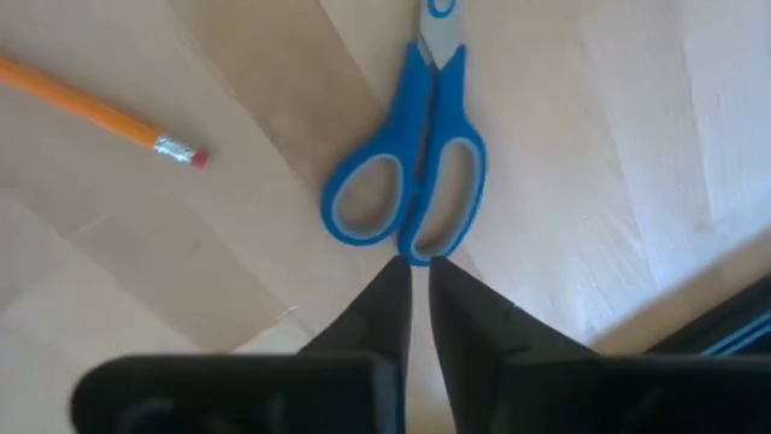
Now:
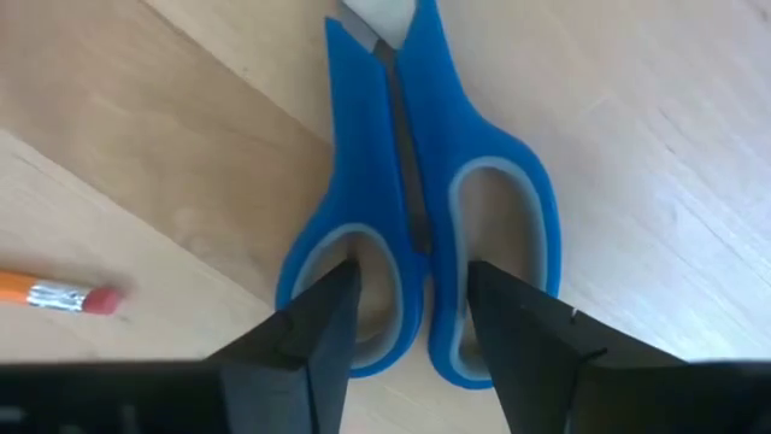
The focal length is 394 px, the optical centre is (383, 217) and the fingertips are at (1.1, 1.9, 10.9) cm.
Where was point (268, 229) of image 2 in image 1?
[326, 140]
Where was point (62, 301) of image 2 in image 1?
[174, 151]
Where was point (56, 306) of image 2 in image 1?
[168, 154]
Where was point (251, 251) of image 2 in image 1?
[311, 152]
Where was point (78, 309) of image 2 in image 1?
[185, 160]
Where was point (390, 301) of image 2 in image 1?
[384, 204]
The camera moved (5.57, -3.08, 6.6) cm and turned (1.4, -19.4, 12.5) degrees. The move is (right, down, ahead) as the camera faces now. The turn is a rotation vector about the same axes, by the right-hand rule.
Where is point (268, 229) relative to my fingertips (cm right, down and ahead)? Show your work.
Same point in image 1: (326, 140)
Lens distortion: small
With the camera's turn undone = (326, 140) rotated by (-1.4, 19.4, -12.5) degrees = (445, 149)
Disparity in x = 445 - 268 = 177 px
Pixels from centre = 445 - 383 = 62 px
Depth = (focal length * move right - pixels from centre * move ahead) / disparity = (394 * 5.57 - 62 * 6.6) / 177 = (2194.58 - 409.2) / 177 = 1785.38 / 177 = 10.1 cm
Right of the camera = (x - centre x) * depth / focal length = (268 - 383) * 10.1 / 394 = -2.9 cm
Down from the camera = (y - centre y) * depth / focal length = (229 - 217) * 10.1 / 394 = 0.3 cm
Offset = (right, down, depth) - fingertips = (-2.9, 0.3, 10.1) - (1.1, 1.9, 10.9) = (-4.0, -1.6, -0.8) cm
Between the fingers? maybe
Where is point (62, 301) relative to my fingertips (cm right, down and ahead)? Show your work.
Same point in image 1: (174, 151)
Lens distortion: small
With the camera's turn undone = (174, 151) rotated by (-1.4, 19.4, -12.5) degrees = (316, 196)
Disparity in x = 316 - 62 = 254 px
Pixels from centre = 316 - 383 = -67 px
Depth = (focal length * move right - pixels from centre * move ahead) / disparity = (394 * 5.57 - (-67) * 6.6) / 254 = (2194.58 - (-442.2)) / 254 = 2636.78 / 254 = 10.4 cm
Right of the camera ~ -8.6 cm
Down from the camera ~ 2.3 cm
Offset = (right, down, depth) - fingertips = (-8.6, 2.3, 10.4) - (1.1, 1.9, 10.9) = (-9.7, 0.4, -0.5) cm
Between the fingers? no
